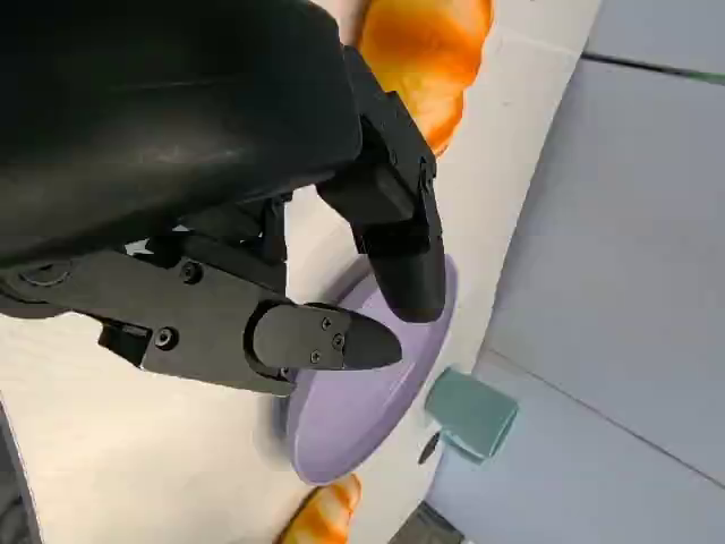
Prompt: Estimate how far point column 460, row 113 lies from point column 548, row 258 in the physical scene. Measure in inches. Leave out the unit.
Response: 13.9

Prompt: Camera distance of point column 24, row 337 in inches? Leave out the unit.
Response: 5.7

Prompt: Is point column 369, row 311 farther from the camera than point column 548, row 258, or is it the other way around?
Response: point column 548, row 258

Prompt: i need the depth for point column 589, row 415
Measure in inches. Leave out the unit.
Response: 22.1

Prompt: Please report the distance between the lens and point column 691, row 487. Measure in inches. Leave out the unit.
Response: 19.9

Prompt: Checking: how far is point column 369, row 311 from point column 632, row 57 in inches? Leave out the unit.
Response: 14.5

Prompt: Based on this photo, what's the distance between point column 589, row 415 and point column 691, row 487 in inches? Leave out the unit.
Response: 4.9

